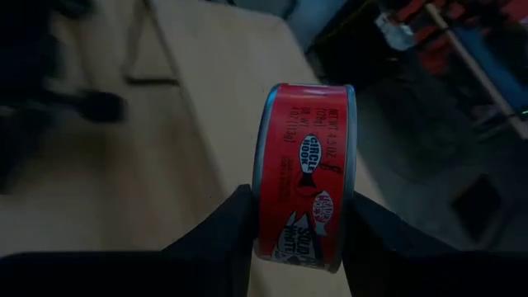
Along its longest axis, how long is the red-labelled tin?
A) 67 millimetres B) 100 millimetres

A) 67 millimetres

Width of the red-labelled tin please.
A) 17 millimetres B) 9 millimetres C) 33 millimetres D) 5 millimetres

C) 33 millimetres

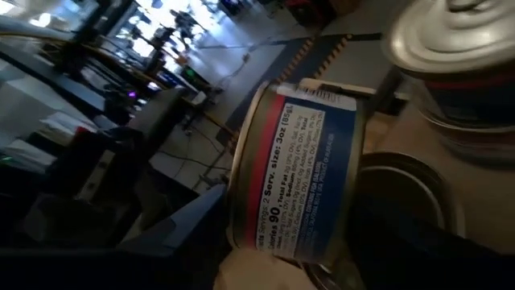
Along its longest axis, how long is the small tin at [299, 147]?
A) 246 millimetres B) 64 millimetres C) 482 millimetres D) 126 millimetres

B) 64 millimetres

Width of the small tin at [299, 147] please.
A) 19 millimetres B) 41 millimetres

B) 41 millimetres

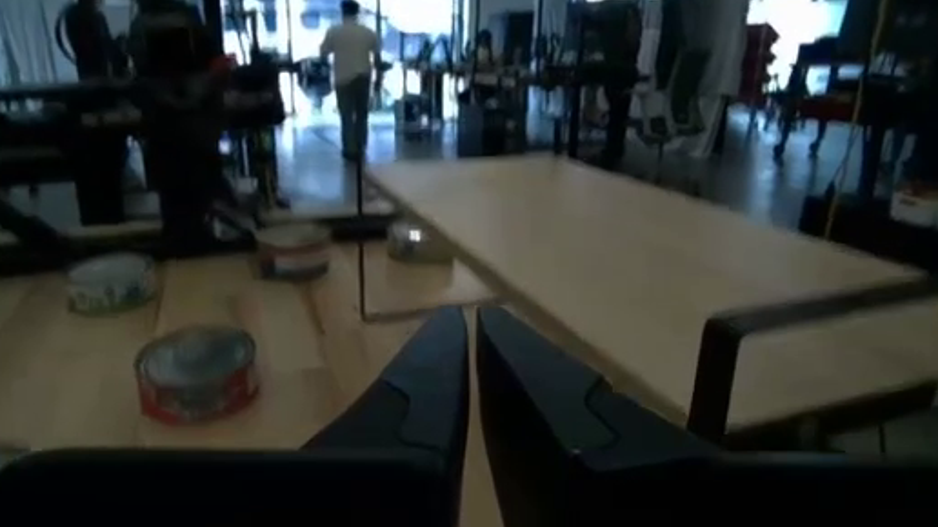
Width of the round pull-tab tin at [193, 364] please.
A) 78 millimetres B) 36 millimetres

A) 78 millimetres

